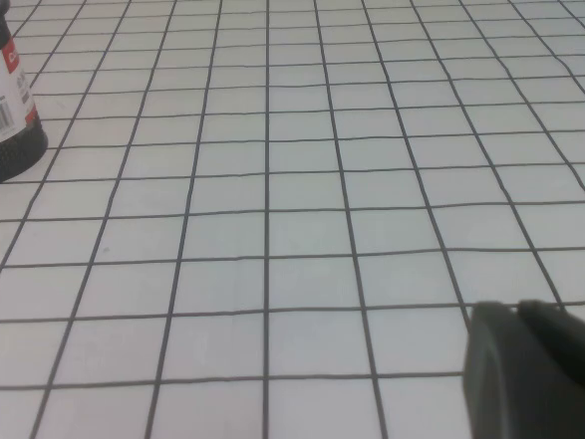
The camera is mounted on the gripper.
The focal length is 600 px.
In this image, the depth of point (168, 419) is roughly 0.255 m.
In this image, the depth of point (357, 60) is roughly 0.524 m.
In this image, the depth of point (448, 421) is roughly 0.254 m.
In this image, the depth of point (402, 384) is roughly 0.268 m.
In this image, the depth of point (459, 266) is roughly 0.326 m.
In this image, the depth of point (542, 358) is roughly 0.081 m.
